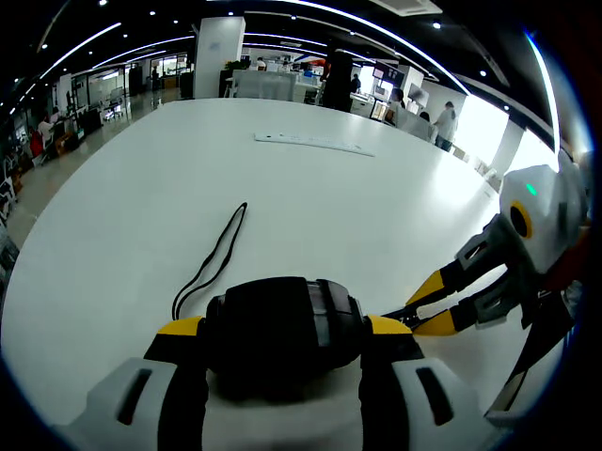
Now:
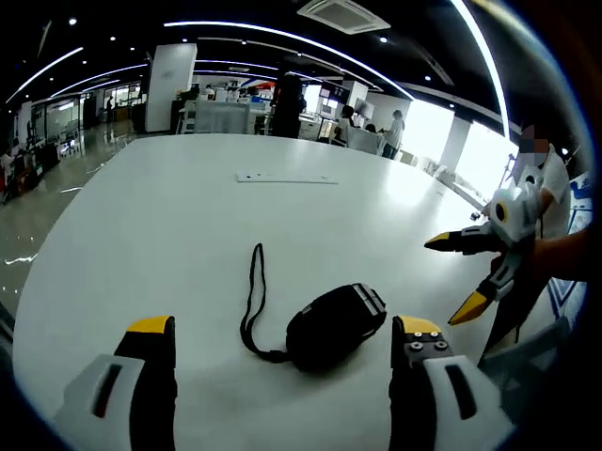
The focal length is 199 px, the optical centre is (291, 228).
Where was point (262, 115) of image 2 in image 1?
[313, 89]
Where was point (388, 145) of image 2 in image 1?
[440, 135]
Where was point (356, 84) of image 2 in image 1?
[411, 69]
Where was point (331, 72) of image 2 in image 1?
[386, 55]
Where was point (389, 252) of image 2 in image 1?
[416, 242]
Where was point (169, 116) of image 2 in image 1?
[218, 84]
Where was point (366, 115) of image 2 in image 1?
[420, 102]
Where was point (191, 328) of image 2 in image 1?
[138, 281]
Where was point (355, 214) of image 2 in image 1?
[383, 190]
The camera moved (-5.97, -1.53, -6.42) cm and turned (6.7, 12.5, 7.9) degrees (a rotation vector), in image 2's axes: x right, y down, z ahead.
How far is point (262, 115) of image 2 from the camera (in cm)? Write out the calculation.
Match in image 1: (313, 89)
Lens distortion: too large to triangulate
Depth by eye ~ 279.7 cm
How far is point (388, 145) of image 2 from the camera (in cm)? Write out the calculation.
Match in image 1: (440, 135)
Lens distortion: too large to triangulate
Depth by eye ~ 361.8 cm
